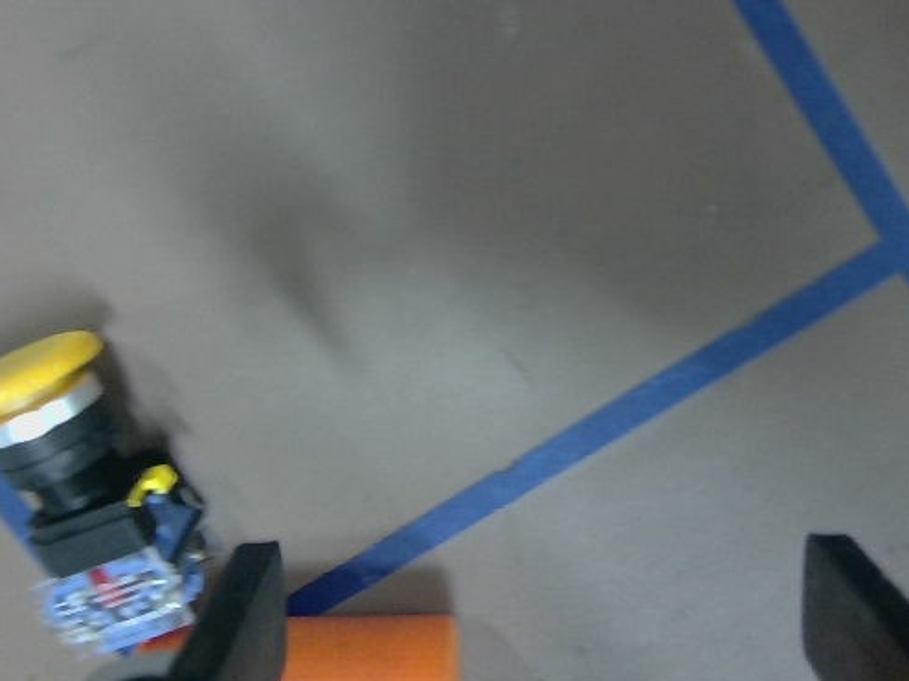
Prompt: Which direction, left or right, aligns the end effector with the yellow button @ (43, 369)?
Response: Left, judging by the image.

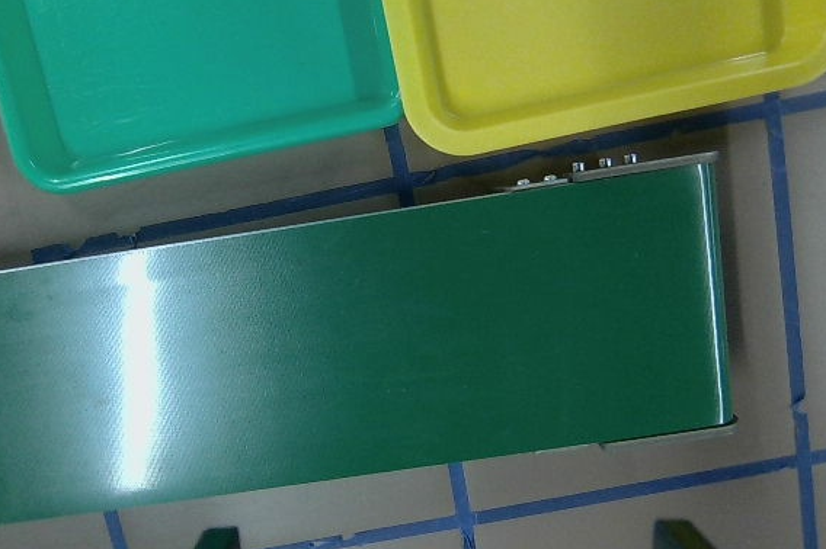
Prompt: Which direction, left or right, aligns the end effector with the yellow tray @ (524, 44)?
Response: Right, judging by the image.

